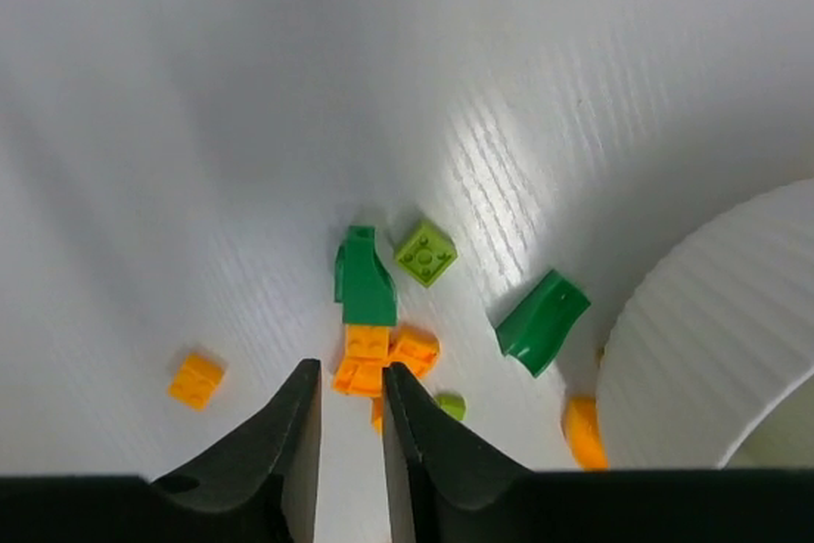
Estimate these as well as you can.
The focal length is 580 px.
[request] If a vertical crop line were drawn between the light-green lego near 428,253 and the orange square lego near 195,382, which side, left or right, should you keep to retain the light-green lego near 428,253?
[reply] right
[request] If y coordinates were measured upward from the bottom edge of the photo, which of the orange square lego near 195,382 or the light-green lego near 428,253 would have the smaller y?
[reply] the orange square lego
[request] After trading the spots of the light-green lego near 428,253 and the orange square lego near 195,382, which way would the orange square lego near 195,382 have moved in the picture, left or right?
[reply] right
